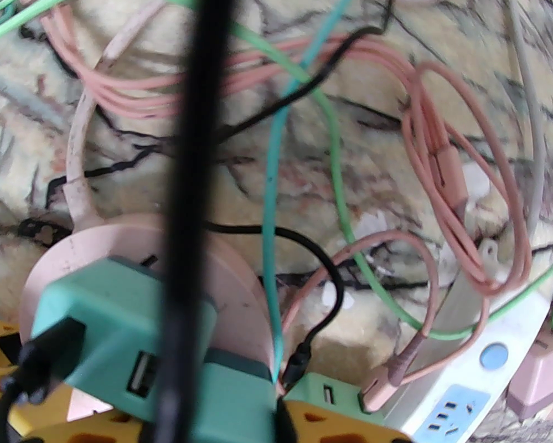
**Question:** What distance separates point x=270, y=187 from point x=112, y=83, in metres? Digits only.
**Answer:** 0.075

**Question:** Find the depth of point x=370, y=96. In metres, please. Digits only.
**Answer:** 0.143

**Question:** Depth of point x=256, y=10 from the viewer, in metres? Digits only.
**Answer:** 0.134

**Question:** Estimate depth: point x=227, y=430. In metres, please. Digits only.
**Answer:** 0.076

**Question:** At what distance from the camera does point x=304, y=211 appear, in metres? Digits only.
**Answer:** 0.147

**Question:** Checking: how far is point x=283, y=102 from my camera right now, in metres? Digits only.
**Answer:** 0.139

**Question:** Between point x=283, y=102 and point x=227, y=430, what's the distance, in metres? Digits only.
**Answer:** 0.114

